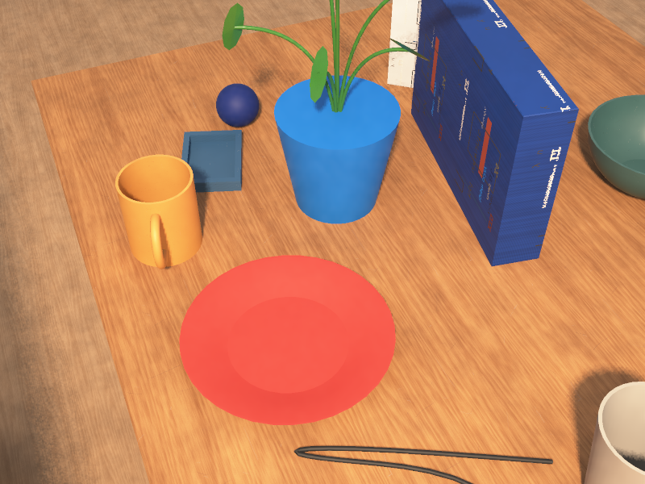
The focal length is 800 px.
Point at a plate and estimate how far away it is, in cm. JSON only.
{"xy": [287, 340], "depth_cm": 80.3}
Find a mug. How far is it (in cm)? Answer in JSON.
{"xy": [161, 216], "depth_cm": 83.0}
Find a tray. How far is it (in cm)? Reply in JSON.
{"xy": [214, 159], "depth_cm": 101.1}
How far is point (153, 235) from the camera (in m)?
0.81
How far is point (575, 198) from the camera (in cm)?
96.2
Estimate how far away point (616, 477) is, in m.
0.61
